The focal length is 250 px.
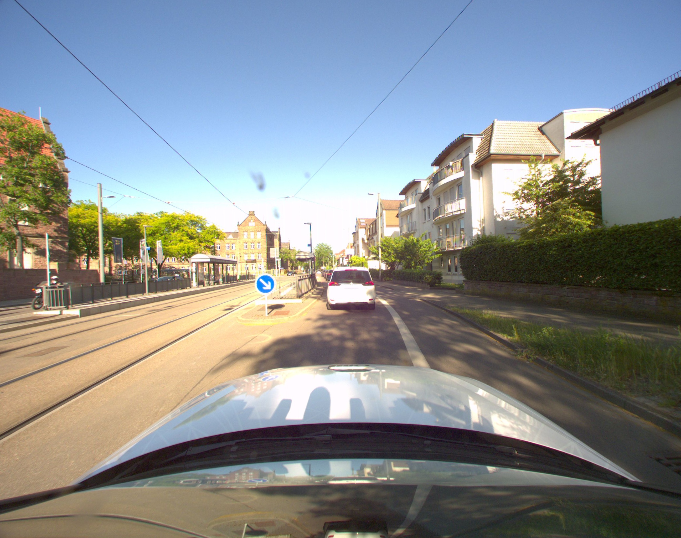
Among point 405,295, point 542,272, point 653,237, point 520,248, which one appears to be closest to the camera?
point 653,237

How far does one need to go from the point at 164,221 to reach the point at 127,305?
37347 mm

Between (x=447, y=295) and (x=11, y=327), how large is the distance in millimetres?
15992

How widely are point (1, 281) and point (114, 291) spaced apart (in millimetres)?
9760

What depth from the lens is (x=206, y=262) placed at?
24.8 meters

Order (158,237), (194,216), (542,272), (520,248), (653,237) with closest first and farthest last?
(653,237) → (542,272) → (520,248) → (158,237) → (194,216)

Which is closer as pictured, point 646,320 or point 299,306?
point 646,320

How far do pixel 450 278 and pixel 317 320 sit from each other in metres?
17.3

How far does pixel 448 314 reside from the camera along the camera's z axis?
841 centimetres

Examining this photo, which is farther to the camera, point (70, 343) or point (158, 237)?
point (158, 237)

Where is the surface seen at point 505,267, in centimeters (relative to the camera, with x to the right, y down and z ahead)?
(622, 0, 992)

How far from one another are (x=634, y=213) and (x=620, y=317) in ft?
22.9

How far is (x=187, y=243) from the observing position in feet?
141

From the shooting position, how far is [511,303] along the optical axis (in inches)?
347

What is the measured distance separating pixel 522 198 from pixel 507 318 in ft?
36.1

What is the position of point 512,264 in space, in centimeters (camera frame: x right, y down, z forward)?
(623, -12, 947)

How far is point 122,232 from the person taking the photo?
1754 inches

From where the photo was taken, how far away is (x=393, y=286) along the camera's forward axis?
2037cm

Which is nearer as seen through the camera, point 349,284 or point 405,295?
point 349,284

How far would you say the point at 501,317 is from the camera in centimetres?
688

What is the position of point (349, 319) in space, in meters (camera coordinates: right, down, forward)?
(0.14, 1.57, 7.78)

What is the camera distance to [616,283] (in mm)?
6326

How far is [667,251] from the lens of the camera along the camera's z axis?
5309 millimetres
